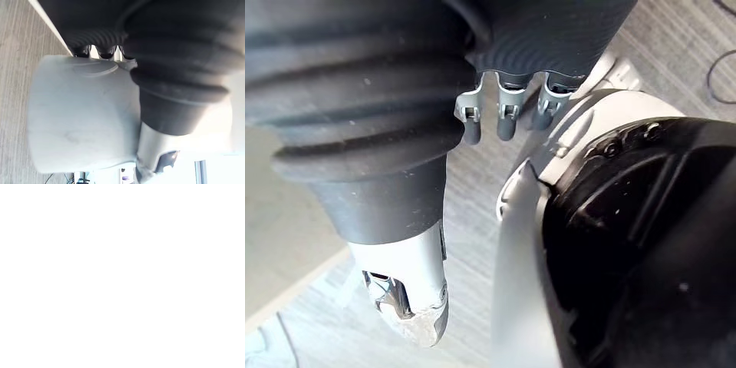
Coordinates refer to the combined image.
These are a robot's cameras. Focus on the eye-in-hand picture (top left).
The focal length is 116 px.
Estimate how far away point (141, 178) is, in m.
0.09
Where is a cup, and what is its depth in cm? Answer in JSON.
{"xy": [80, 126], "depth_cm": 7.7}
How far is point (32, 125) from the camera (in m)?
0.07
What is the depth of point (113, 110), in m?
0.08
